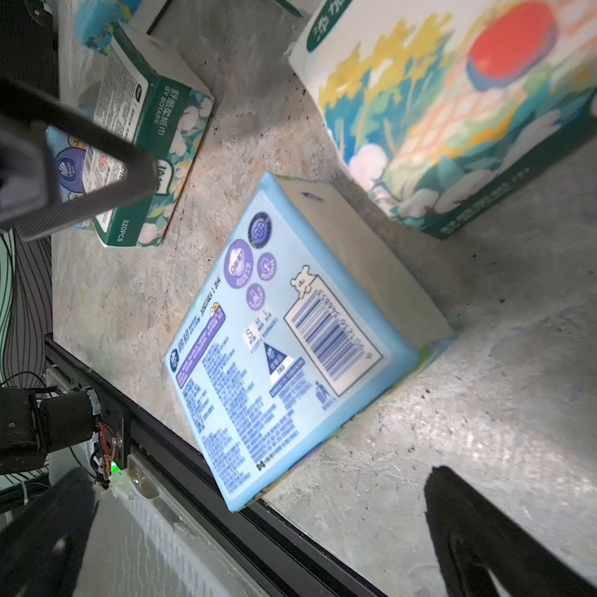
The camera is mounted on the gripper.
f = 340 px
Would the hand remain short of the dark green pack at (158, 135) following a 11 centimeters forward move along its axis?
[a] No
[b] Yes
b
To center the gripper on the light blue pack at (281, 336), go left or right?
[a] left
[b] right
b
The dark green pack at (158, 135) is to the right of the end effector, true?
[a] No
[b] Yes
a
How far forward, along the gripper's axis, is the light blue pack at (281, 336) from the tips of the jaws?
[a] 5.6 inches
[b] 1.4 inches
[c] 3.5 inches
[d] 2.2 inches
d
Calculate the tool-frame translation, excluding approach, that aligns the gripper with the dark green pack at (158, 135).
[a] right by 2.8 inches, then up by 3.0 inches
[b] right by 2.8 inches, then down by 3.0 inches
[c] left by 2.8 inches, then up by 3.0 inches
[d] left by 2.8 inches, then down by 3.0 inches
c
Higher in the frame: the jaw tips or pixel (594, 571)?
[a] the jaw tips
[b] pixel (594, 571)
a
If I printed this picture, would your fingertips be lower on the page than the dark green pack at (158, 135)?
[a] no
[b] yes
b
